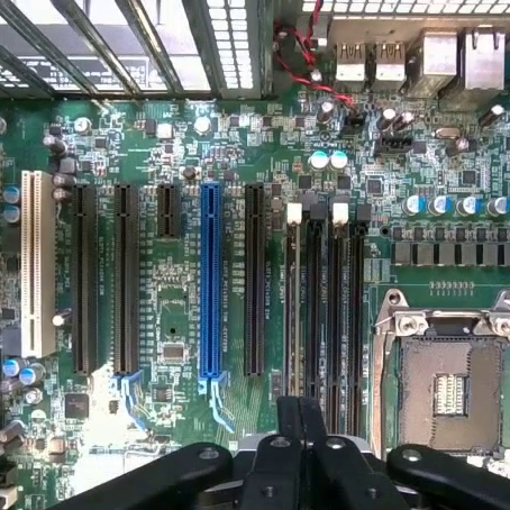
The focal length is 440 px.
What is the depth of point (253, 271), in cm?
21.1
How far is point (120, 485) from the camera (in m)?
0.086
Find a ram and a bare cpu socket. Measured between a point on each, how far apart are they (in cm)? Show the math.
Ram: pixel (293, 303), depth ≈ 21.4 cm
Bare cpu socket: pixel (451, 383), depth ≈ 21.3 cm
Difference across the image ≈ 8.6 cm
Depth difference = 21.4 - 21.3 = 0.1 cm
Total distance = sqrt(difference across the image^2 + depth difference^2) = sqrt(8.6^2 + 0.1^2) = 8.6 cm
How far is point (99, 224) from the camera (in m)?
0.216
